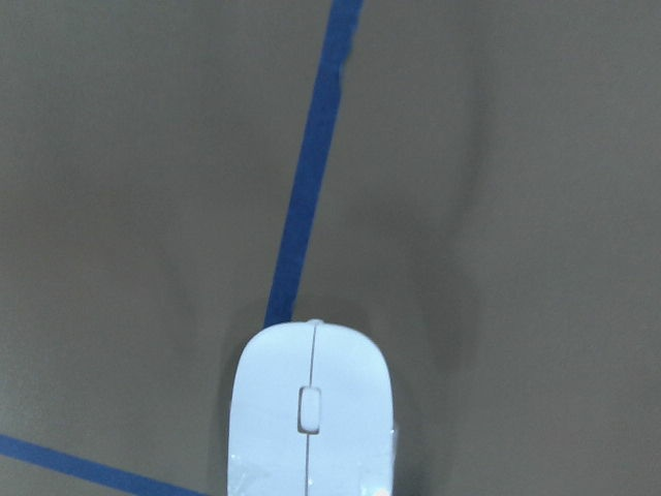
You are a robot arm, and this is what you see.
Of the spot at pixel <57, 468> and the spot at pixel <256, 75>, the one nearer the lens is the spot at pixel <256, 75>.
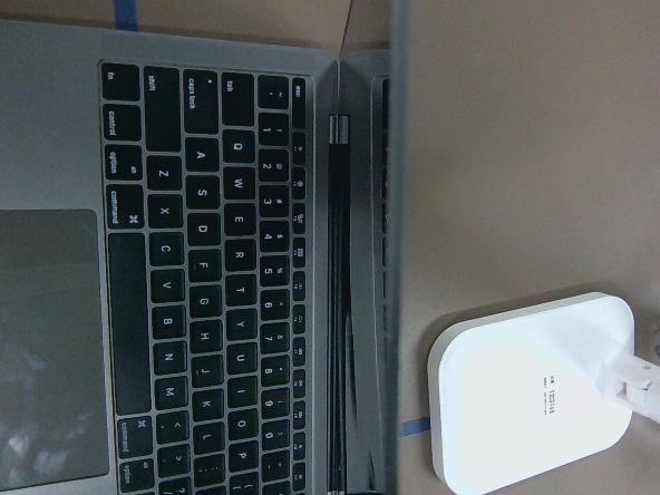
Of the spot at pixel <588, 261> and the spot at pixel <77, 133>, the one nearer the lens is the spot at pixel <77, 133>.
